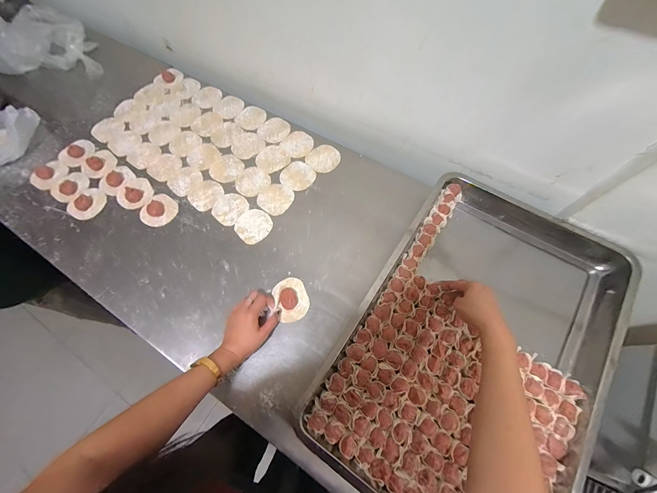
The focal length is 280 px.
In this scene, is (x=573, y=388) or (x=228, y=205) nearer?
(x=573, y=388)

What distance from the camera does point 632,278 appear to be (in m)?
0.496

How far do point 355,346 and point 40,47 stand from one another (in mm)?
1236

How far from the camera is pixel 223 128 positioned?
2.425 ft

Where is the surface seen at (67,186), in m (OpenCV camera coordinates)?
(-0.637, -0.147, 0.675)

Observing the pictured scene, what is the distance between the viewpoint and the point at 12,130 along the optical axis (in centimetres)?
68.9

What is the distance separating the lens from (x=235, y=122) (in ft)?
2.460

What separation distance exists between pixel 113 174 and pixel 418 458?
34.55 inches

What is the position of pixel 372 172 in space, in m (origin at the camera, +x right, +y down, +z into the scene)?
(0.106, -0.177, 0.662)

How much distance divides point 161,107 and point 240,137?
262mm

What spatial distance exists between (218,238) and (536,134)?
0.657m

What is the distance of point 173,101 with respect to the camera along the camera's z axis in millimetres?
778

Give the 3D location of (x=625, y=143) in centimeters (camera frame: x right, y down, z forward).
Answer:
(45.6, -15.9, 42.4)

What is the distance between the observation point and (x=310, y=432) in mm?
444

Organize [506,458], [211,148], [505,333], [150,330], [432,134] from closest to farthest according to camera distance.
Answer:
[506,458] < [505,333] < [150,330] < [432,134] < [211,148]

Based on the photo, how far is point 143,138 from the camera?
73.7 cm

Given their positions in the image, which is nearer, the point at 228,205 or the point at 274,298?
the point at 274,298

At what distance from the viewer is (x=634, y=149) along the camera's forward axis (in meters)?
0.422

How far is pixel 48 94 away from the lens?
79.9cm

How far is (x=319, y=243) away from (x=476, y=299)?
0.313 metres

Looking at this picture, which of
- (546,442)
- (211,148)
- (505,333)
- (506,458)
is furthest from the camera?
(211,148)

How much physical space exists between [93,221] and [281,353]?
0.542 metres

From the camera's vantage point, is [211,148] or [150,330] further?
[211,148]
